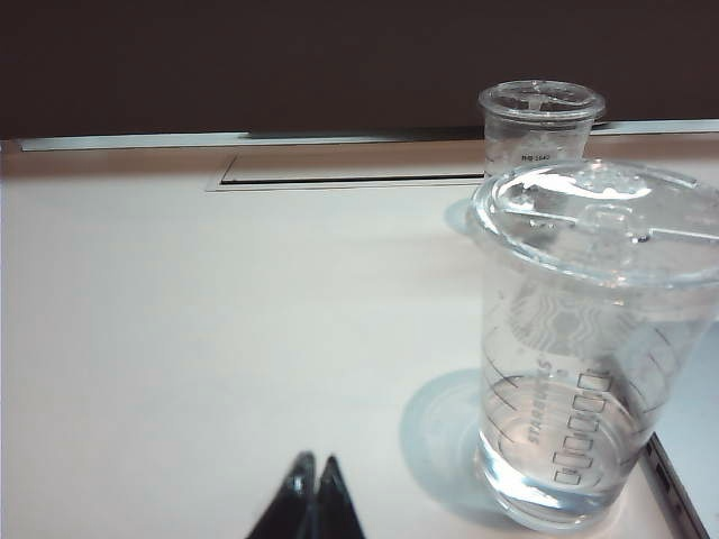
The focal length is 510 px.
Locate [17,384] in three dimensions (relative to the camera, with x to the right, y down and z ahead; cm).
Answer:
(-22.1, 7.1, 32.1)

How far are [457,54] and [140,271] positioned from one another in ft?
1.484

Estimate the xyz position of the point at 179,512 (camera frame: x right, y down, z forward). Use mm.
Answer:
(-90, 115, 244)

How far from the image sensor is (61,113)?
0.678 metres

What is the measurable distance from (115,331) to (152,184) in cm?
28.4

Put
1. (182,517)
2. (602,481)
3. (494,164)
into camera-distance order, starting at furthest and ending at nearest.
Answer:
(494,164) → (182,517) → (602,481)

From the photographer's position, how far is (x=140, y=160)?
67.1 cm

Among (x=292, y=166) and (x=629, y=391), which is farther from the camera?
(x=292, y=166)

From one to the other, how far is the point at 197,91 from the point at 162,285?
1.148 feet

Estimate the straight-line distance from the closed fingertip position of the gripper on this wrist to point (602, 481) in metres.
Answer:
0.155

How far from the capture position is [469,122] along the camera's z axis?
26.86 inches

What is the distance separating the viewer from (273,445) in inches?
10.89

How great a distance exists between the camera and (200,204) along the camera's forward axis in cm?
54.8

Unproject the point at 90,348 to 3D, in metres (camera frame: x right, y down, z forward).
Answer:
(-0.190, 0.053, 0.349)

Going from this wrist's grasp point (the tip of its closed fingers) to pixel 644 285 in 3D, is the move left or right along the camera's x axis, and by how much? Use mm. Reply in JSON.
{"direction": "right", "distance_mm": 84}

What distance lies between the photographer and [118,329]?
36.7cm

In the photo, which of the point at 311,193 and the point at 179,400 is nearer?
the point at 179,400

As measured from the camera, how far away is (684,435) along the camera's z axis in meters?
0.252

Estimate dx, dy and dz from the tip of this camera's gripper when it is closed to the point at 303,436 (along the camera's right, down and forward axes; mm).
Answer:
(-27, 53, 187)

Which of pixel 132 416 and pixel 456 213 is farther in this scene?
pixel 456 213

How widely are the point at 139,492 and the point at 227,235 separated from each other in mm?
276

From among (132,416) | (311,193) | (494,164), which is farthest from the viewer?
(311,193)

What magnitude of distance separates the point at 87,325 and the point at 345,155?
0.395 m

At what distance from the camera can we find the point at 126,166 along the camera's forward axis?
0.652 meters

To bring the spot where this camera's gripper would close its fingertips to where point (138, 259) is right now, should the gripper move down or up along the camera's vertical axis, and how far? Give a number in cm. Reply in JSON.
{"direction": "up", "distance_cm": 4.8}

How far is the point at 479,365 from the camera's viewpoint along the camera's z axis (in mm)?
326

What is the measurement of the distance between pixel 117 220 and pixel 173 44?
252mm
